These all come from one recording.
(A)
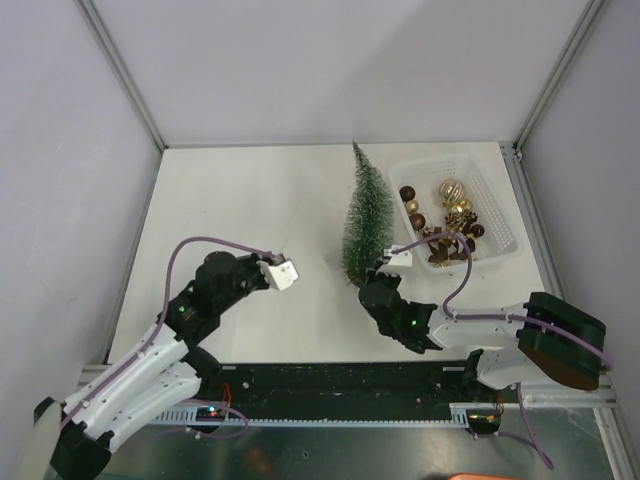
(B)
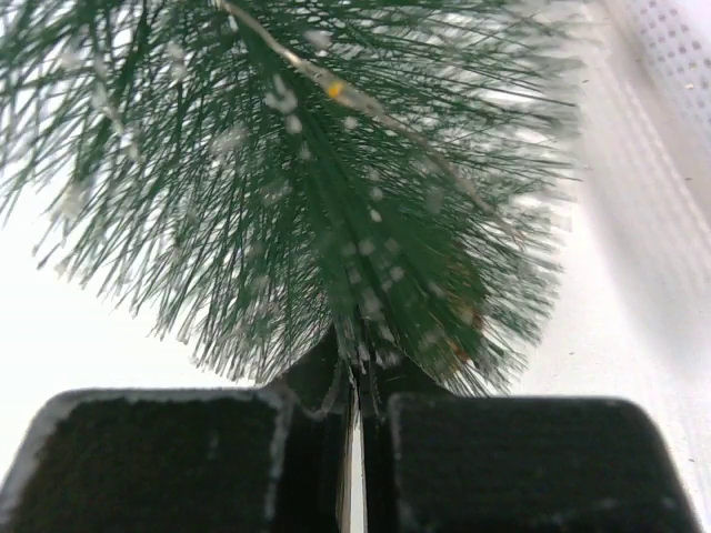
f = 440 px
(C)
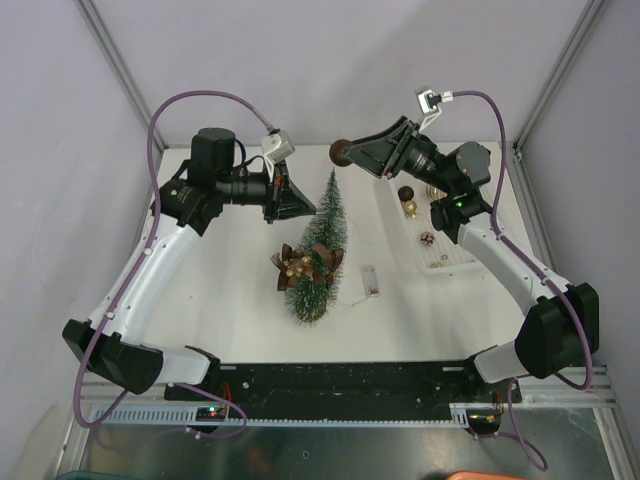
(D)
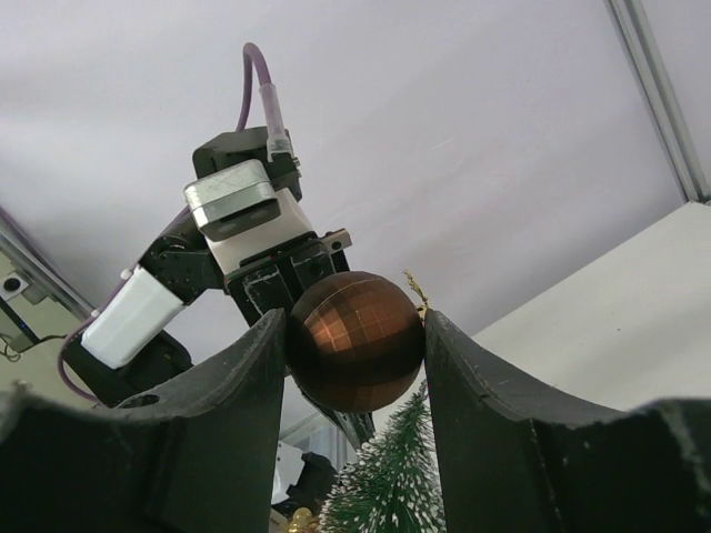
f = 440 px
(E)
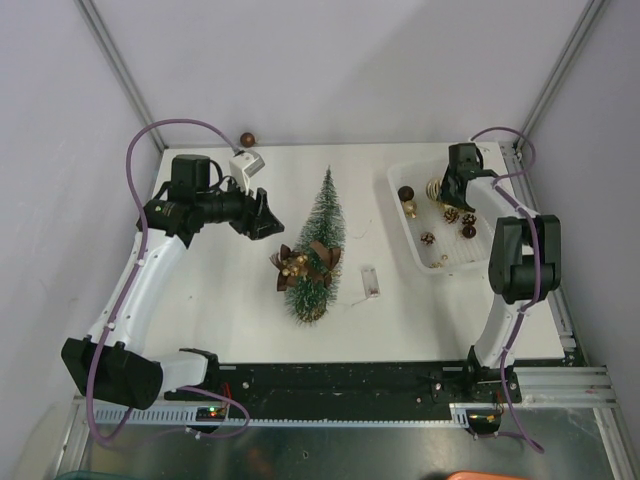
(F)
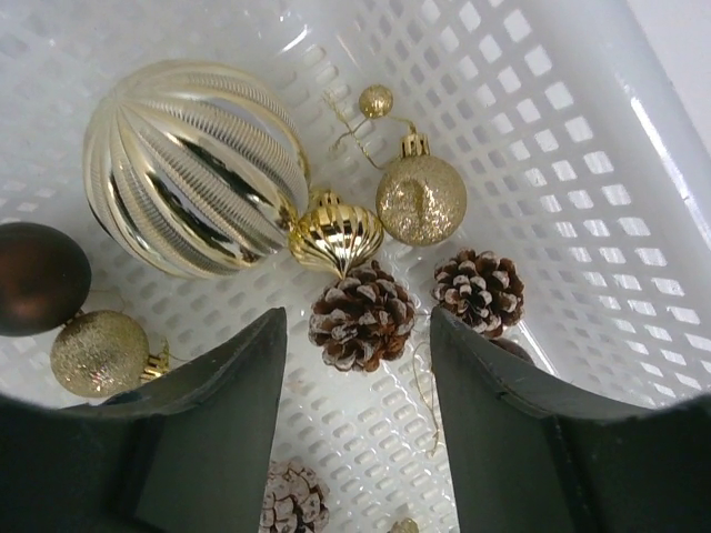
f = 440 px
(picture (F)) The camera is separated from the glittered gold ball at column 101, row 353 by 18.0 cm.
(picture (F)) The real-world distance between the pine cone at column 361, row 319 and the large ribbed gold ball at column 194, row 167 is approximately 8.2 cm.
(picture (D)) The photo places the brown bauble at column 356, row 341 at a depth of 13.1 cm.
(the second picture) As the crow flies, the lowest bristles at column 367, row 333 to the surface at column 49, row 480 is 8.8 cm.
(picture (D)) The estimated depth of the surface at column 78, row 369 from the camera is 48.0 cm.
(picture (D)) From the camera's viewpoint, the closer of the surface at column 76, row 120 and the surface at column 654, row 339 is the surface at column 654, row 339.
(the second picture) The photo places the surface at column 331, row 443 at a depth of 4.7 cm.
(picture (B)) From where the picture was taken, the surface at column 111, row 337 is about 30.3 cm away.
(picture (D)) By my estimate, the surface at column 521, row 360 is 71.1 cm from the camera.
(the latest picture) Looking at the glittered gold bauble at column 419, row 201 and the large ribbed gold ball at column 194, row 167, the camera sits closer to the large ribbed gold ball.
